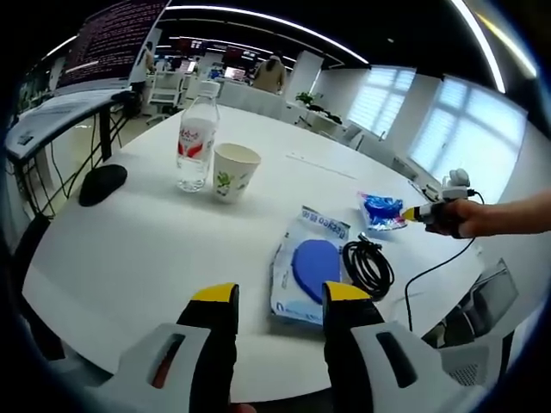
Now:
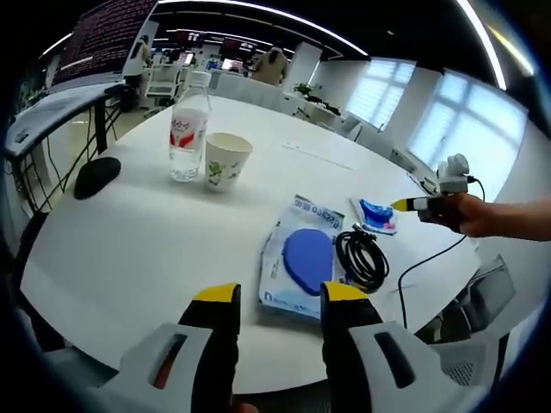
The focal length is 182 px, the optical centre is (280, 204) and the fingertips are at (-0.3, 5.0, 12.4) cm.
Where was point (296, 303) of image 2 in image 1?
[307, 312]
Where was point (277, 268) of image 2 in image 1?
[287, 279]
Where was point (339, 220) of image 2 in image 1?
[345, 230]
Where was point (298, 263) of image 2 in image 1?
[306, 273]
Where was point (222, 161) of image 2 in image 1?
[231, 172]
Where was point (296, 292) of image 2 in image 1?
[306, 301]
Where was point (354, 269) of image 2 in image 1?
[360, 279]
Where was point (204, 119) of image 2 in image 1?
[213, 129]
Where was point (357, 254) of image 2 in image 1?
[364, 263]
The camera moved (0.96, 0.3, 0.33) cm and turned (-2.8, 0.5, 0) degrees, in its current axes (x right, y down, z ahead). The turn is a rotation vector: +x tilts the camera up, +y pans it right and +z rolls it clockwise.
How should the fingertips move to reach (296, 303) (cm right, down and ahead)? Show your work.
Match in image 1: (307, 312)
Lens distortion: too large to triangulate
Depth ≈ 17.3 cm
Right of the camera ≈ 1.7 cm
Down from the camera ≈ 10.5 cm
From the fingertips = (right, down, depth) - fingertips = (1.7, 10.5, 17.3) - (-0.3, 5.0, 12.4) = (2.0, 5.5, 4.9) cm
Between the fingers? no
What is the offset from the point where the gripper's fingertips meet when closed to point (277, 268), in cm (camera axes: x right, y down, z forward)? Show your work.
Match in image 1: (287, 279)
Lens distortion: small
Without the rotation = (287, 279) rotated by (2.8, -0.5, 0) degrees = (285, 269)
Parallax in x = 285 - 277 = 8 px, too small to triangulate
Depth ≈ 20.4 cm
Right of the camera ≈ -0.4 cm
Down from the camera ≈ 7.5 cm
From the fingertips = (right, down, depth) - fingertips = (-0.4, 7.5, 20.4) - (-0.3, 5.0, 12.4) = (-0.1, 2.5, 8.0) cm
Between the fingers? no
